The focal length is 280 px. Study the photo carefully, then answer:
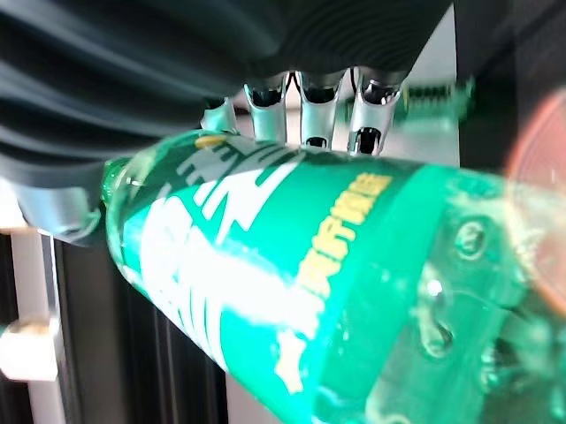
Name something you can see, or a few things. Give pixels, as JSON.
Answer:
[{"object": "bottle", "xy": [293, 292]}]

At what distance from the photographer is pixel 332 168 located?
71mm

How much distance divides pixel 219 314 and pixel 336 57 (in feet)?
0.240

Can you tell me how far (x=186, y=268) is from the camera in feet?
0.254

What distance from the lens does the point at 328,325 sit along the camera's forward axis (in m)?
0.055

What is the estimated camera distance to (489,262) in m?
0.053

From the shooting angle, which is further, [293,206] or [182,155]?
[182,155]

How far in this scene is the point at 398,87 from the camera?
113 mm

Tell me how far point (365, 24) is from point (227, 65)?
38 millimetres

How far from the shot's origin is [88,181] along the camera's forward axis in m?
0.083

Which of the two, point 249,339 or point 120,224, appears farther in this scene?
point 120,224

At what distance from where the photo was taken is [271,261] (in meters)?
0.063

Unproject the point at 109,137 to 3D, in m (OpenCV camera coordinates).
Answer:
(-0.038, -0.021, 0.066)

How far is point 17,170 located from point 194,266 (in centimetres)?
5.1

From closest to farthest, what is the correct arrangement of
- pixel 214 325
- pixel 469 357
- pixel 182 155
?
1. pixel 469 357
2. pixel 214 325
3. pixel 182 155

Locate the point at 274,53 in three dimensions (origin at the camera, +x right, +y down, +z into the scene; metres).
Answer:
(0.001, -0.042, 0.068)

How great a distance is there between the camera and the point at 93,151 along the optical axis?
67mm
